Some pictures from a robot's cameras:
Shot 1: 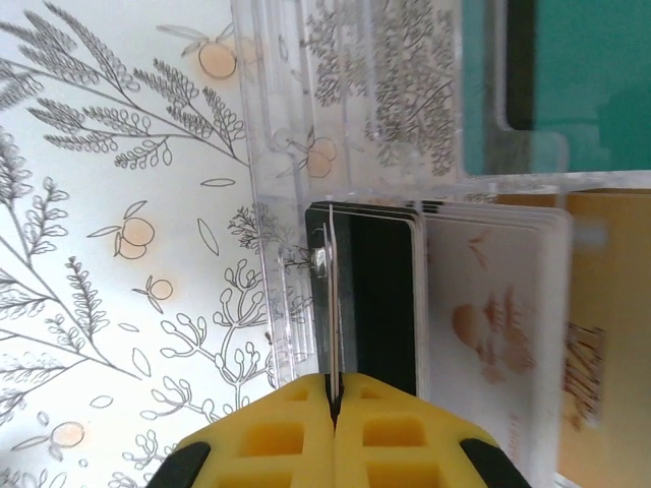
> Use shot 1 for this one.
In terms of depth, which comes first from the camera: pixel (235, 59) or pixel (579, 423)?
It's pixel (579, 423).
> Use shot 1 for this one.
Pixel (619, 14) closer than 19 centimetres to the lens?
Yes.
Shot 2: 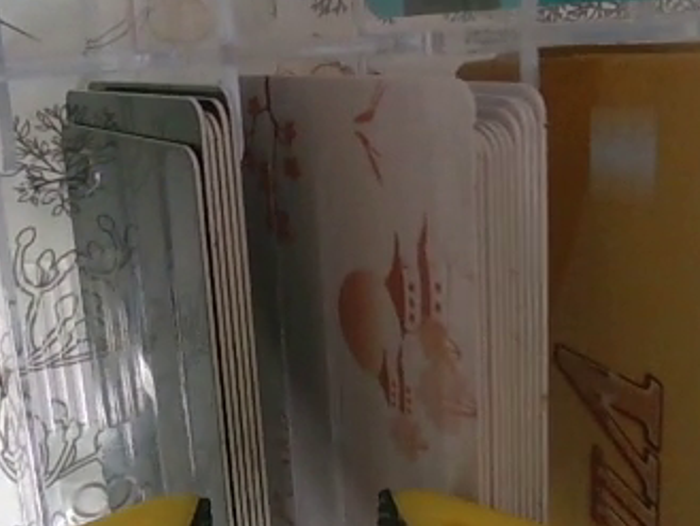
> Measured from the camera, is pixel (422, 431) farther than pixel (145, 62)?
No.
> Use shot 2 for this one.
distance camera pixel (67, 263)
Maybe 14.1 centimetres.
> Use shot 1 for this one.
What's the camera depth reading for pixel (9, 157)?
Roughly 10.9 centimetres from the viewpoint.
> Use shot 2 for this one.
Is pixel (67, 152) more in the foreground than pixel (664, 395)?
No.
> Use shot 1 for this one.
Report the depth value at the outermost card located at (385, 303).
It's roughly 11.2 centimetres from the lens.
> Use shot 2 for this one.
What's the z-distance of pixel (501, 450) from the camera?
Somewhere near 7.9 centimetres.
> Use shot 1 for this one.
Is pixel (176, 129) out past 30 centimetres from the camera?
No.
